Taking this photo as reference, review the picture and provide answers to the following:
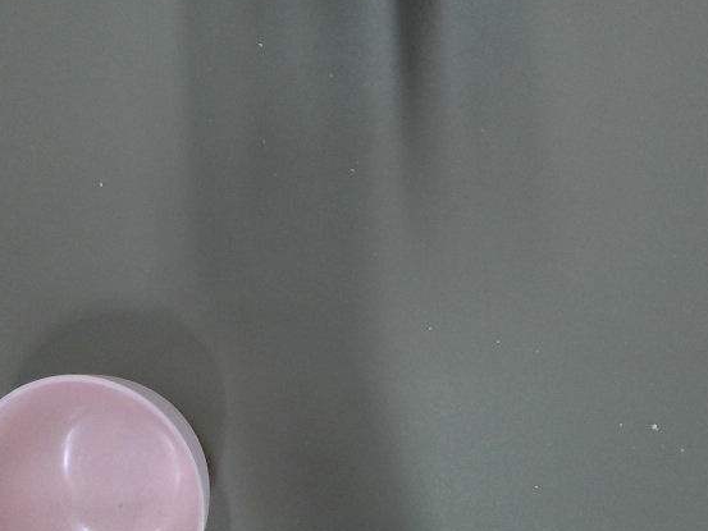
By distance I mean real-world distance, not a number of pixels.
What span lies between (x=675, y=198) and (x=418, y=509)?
22.8 cm

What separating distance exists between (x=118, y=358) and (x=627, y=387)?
0.973 ft

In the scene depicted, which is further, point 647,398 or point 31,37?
point 31,37

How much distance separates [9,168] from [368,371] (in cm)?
25.0

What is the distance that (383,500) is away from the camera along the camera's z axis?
13.69 inches

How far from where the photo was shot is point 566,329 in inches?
13.16

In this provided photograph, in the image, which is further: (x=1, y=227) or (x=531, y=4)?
(x=1, y=227)

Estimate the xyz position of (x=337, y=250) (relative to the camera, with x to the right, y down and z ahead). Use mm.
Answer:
(-10, -9, 344)

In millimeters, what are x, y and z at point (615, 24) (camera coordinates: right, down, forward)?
(146, -134, 325)

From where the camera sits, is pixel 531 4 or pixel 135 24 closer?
pixel 531 4

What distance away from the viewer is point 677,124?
32.4 centimetres

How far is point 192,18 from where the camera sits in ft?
1.138

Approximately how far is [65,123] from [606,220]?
0.322 metres

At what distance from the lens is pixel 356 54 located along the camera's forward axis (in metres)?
0.339

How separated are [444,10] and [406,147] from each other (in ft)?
0.265

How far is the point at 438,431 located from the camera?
0.343 metres

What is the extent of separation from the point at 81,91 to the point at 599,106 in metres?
0.303

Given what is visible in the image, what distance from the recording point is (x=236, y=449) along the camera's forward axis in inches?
13.96

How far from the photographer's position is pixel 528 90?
33.1 centimetres

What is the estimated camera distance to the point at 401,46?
0.336 m

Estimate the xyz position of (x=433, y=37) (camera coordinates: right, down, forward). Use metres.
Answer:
(0.045, -0.130, 0.334)
